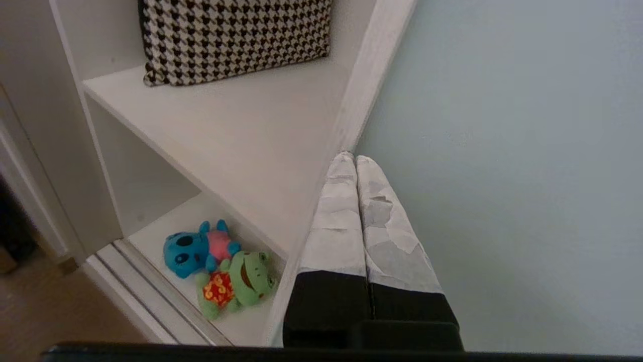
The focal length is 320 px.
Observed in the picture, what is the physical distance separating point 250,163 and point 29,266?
0.775m

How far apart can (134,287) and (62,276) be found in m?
0.218

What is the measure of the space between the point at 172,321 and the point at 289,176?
0.542m

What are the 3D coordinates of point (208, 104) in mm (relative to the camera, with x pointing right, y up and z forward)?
(-207, 140, 576)

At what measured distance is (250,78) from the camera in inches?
26.51

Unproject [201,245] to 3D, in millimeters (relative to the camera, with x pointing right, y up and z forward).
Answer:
(-316, -161, 828)

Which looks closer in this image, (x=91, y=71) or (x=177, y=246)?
(x=91, y=71)

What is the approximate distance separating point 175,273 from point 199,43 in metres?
0.540

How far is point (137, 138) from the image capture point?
0.709 m

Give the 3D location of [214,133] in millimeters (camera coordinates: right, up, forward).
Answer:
(-180, 80, 528)

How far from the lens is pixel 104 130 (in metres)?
0.636

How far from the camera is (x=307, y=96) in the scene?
680 mm

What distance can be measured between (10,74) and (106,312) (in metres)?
0.601

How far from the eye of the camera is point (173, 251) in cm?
79.8

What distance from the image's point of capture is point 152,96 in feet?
1.822

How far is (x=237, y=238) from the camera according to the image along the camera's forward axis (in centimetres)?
96.2

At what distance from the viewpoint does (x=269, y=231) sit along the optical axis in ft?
1.397

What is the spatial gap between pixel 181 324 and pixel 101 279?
0.245 m

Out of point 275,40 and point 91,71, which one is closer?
point 91,71

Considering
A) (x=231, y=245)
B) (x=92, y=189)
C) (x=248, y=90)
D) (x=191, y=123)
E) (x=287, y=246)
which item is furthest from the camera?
(x=231, y=245)

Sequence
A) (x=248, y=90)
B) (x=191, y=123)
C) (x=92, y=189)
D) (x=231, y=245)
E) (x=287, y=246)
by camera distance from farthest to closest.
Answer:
(x=231, y=245)
(x=92, y=189)
(x=248, y=90)
(x=191, y=123)
(x=287, y=246)

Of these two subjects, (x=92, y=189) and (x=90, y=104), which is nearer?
(x=90, y=104)

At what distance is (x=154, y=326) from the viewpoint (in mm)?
764
